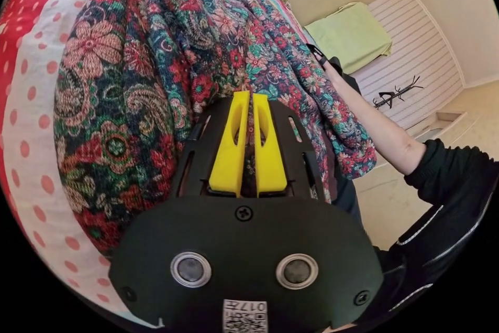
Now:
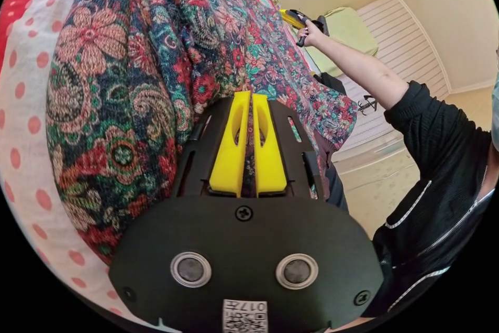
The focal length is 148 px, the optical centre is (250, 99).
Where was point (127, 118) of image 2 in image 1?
[121, 114]
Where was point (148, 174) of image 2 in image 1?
[140, 166]
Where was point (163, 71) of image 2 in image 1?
[160, 73]
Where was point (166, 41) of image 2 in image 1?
[162, 45]
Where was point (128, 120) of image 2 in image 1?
[122, 116]
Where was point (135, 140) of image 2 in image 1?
[128, 135]
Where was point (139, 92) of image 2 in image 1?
[132, 91]
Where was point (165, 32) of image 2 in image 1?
[161, 37]
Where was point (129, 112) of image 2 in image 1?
[123, 109]
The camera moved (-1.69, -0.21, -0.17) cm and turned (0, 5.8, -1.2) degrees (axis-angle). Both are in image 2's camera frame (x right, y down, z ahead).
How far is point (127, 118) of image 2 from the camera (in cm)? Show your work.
In image 1: (121, 114)
Lens distortion: too large to triangulate
Depth by eye ≈ 5.0 cm
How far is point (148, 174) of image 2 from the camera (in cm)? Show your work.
In image 1: (140, 166)
Lens distortion: too large to triangulate
Depth by eye ≈ 5.3 cm
